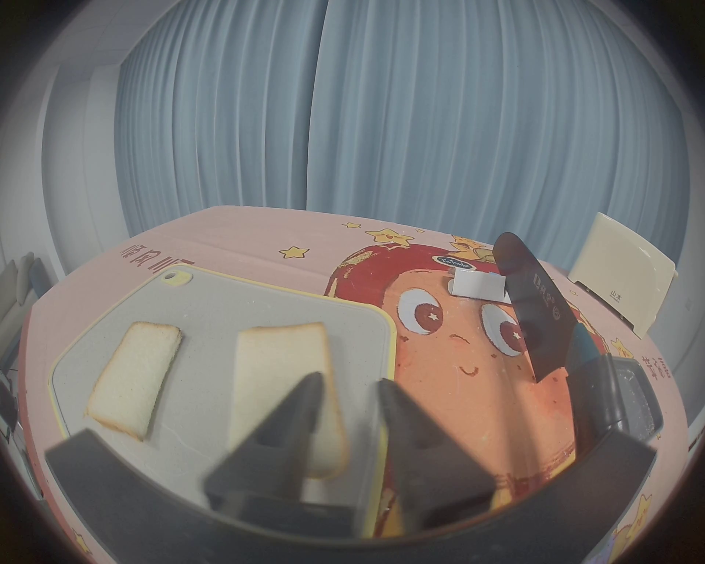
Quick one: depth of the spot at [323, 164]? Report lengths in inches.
31.2in
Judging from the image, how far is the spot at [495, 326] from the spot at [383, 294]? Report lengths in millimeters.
107mm
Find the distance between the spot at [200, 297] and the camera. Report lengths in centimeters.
14.0cm
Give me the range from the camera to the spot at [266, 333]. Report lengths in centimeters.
10.6cm
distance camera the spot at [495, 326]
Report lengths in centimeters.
14.3cm
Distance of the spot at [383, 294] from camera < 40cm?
Yes
